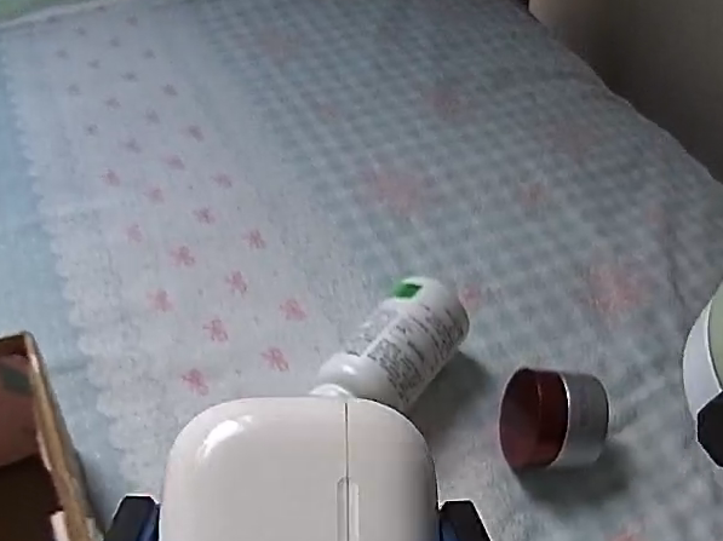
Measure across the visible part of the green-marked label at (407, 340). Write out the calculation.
Real span ~ 4.6 cm
Endpoints: (373, 312), (439, 367)
Span in pixels = sqrt((439 - 373)**2 + (367 - 312)**2) = 86 px
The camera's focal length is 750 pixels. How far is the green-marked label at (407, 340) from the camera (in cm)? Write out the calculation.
Depth = focal length * real span / span in pixels = 750 * 4.6 / 86 = 40.1 cm
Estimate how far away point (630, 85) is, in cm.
80.2
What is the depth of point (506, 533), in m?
0.368
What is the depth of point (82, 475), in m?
0.381
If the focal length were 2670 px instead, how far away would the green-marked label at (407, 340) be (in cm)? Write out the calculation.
Depth = focal length * real span / span in pixels = 2670 * 4.6 / 86 = 142.8 cm
